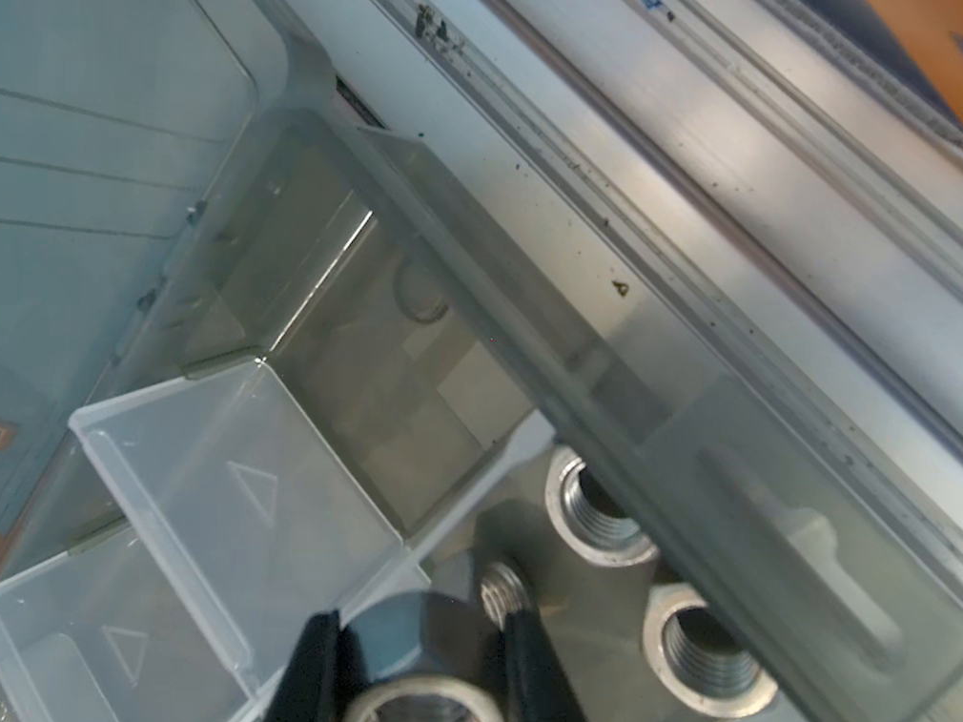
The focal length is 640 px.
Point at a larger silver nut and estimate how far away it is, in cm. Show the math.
Position in the image: (421, 720)
Opposite edges: (354, 694), (501, 694)
Span in pixels = 501 - 354 = 147 px
Real span: about 1.9 cm
Depth = focal length * real span / span in pixels = 640 * 1.9 / 147 = 8.3 cm
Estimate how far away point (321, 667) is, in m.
0.08
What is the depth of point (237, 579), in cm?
12.4
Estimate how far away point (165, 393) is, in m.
0.14
